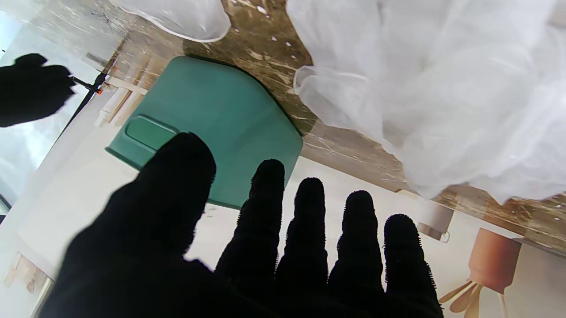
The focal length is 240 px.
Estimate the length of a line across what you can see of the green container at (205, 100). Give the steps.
Real size ≈ 25.0 cm
Opposite edges: (143, 99), (293, 167)
Size in the image = √((293 - 143)² + (167 - 99)²) = 165 px
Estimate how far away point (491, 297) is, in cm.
42.8
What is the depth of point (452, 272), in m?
0.461
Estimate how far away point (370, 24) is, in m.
0.128
